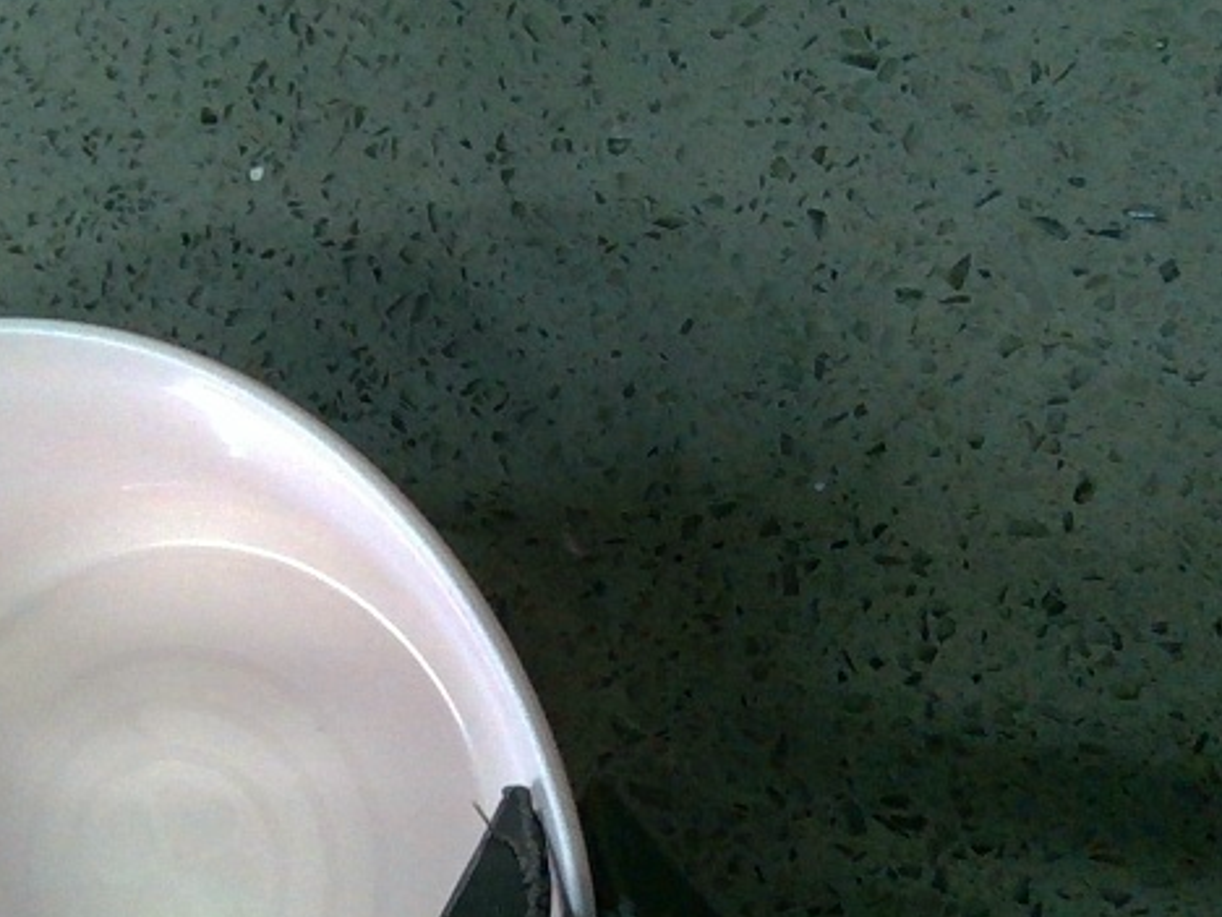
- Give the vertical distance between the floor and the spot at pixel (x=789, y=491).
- Roughly 0.0 cm
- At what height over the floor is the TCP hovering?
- Roughly 3.1 cm
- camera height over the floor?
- Roughly 13.2 cm
